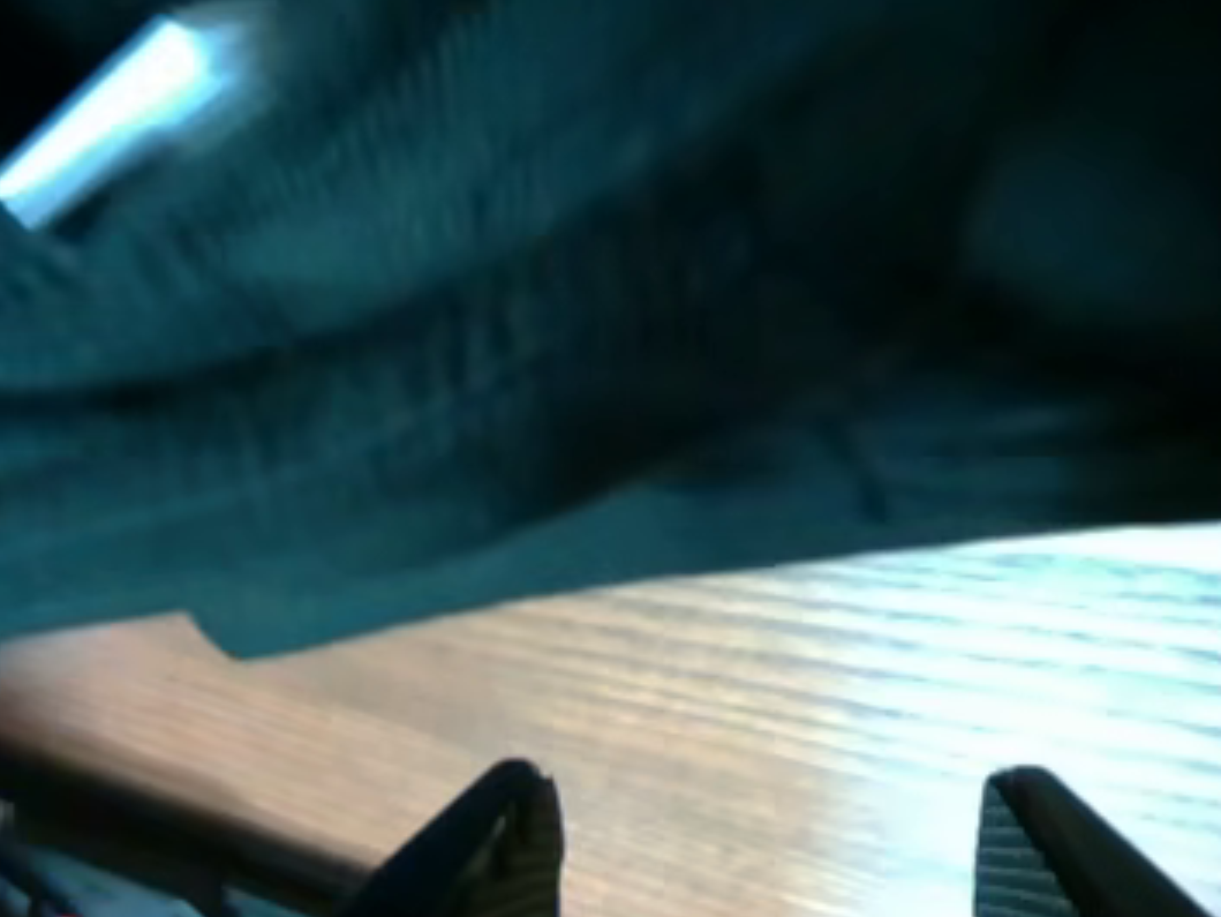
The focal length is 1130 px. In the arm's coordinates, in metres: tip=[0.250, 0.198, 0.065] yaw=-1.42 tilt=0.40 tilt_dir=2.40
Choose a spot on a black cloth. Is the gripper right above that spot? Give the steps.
Black cloth: pixel (894, 171)
Spot straight below the gripper: (942, 344)
Gap right in the image ≈ -0.009 m
Gap up in the image ≈ 0.024 m
Image right, in the arm's axes = (cos(yaw), sin(yaw)) = (cos(-1.42), sin(-1.42)) = (0.150, -0.989)
Image up, in the arm's axes = (-sin(yaw), cos(yaw)) = (0.989, 0.150)
Move = gap right * image right + gap up * image up = -0.009 * (0.150, -0.989) + 0.024 * (0.989, 0.150) = (0.022, 0.013) m
Goal = tip + move = (0.250, 0.198) + (0.022, 0.013) = (0.272, 0.211) m
Length of the move = sqrt(0.022^2 + 0.013^2) = 0.026 m
Lined up (within 0.02 m)? 0.026 >= 0.02, so no
